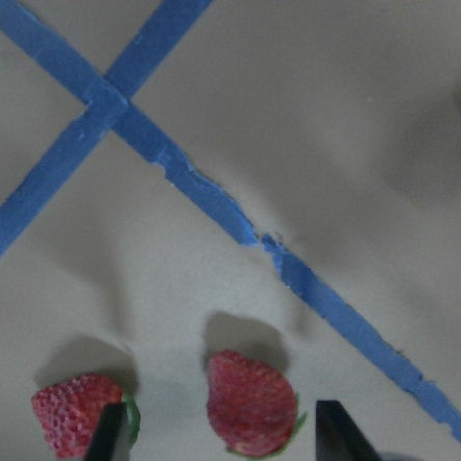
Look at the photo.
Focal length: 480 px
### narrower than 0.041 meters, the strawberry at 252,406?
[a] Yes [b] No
[a]

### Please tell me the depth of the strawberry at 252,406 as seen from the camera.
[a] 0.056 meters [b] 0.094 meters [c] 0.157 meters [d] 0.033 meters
[c]

